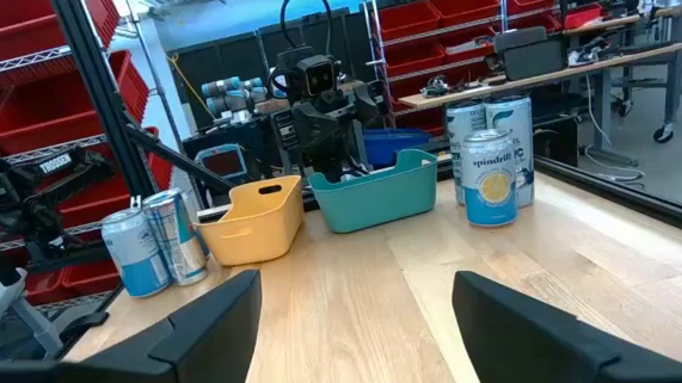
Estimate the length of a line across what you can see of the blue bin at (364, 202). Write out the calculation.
Real size ~ 18.7 cm
Edges: (319, 206), (436, 175)
Size in pixels = sqrt((436 - 319)**2 + (206 - 175)**2) = 121 px
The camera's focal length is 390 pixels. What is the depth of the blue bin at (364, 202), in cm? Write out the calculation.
Distance from the camera = focal length * real size / size in pixels = 390 * 18.7 / 121 = 60.3 cm
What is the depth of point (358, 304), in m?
0.427
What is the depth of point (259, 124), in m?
2.830
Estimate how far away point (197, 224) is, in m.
0.576
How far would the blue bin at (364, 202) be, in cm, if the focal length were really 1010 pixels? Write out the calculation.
Distance from the camera = focal length * real size / size in pixels = 1010 * 18.7 / 121 = 156.1 cm
